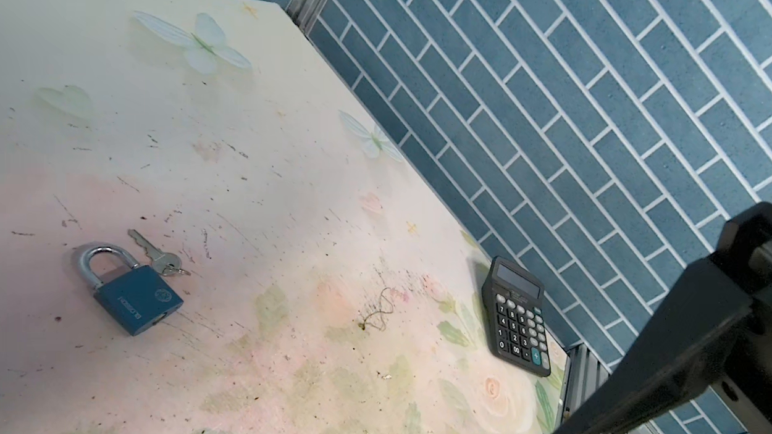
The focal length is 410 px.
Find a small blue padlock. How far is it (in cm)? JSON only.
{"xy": [138, 299], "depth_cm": 27.8}
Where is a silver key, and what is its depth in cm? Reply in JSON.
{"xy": [167, 263], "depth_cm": 31.6}
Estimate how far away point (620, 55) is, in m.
0.575
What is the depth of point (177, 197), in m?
0.353
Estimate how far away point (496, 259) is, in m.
0.618
